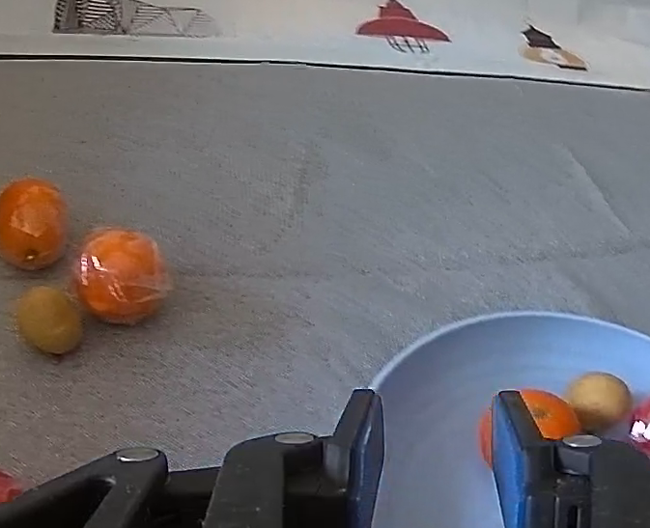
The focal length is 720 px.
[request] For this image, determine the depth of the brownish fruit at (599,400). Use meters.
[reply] 0.27
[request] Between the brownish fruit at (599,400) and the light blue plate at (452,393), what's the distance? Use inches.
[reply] 2
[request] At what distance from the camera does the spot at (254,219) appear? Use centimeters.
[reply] 36
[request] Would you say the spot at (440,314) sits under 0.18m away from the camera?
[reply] No.
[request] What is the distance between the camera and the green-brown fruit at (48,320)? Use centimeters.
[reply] 26
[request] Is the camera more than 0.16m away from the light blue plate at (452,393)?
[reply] Yes.
